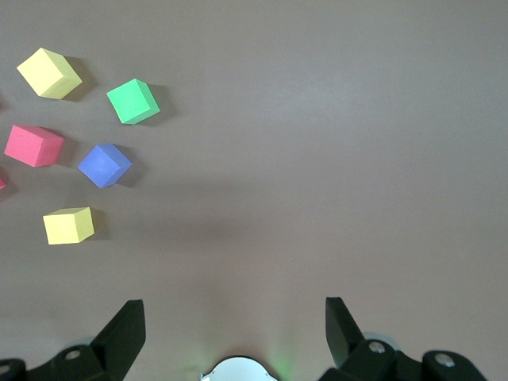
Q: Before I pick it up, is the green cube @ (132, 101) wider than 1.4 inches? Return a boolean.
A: True
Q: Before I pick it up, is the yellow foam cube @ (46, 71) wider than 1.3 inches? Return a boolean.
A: True
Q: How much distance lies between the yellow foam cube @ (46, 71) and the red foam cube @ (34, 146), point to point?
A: 5.5 inches.
